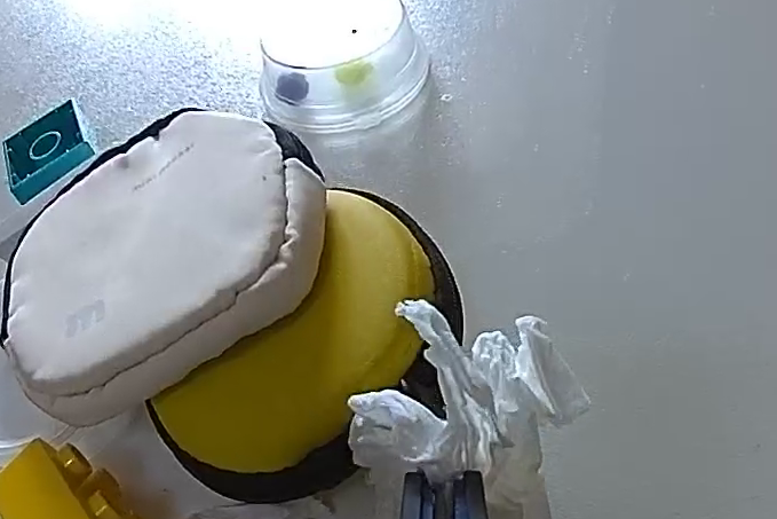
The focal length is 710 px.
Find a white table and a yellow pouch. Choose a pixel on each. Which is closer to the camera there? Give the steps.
White table: pixel (722, 130), depth ~ 20.9 cm
Yellow pouch: pixel (310, 382), depth ~ 13.7 cm
Depths: 13.7 < 20.9
Answer: yellow pouch
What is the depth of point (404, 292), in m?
0.147
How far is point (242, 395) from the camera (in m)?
0.138
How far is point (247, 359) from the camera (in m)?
0.139
